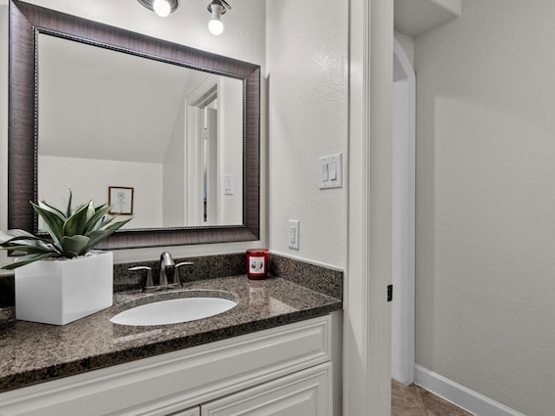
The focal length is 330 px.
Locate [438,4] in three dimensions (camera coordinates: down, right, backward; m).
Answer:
(-1.10, 0.87, -1.76)

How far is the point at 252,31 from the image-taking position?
1573 mm

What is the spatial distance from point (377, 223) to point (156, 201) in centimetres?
87

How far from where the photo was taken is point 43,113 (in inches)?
45.5

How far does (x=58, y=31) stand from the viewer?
3.83ft

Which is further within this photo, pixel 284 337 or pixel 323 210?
pixel 323 210

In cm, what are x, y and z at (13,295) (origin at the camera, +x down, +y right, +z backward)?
(28, -84, -108)

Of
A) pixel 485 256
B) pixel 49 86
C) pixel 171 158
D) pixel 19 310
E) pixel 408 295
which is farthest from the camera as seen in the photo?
pixel 408 295

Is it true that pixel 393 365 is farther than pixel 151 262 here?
Yes

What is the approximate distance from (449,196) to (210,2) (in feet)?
5.32

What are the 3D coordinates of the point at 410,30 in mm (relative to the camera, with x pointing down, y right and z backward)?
(-1105, 831, -2033)

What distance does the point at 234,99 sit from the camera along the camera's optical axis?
1538 millimetres

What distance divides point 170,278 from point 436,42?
2010mm

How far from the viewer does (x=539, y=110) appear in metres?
1.53

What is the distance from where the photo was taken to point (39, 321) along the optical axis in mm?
930

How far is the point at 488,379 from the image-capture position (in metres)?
1.75

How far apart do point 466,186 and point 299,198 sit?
3.56ft

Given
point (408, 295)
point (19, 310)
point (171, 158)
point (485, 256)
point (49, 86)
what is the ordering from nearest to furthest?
1. point (19, 310)
2. point (49, 86)
3. point (171, 158)
4. point (485, 256)
5. point (408, 295)

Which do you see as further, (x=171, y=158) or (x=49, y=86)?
(x=171, y=158)

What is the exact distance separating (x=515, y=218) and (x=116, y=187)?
1.85 m

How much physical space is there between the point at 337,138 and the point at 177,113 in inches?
27.8

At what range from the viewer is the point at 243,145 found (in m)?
1.56

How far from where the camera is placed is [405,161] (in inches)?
82.2
